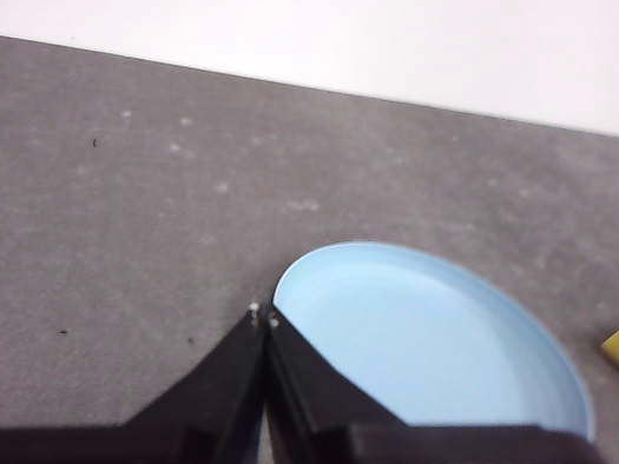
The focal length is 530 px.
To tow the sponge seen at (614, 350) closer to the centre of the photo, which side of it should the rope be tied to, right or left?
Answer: left
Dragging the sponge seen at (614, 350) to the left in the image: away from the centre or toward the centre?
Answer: toward the centre
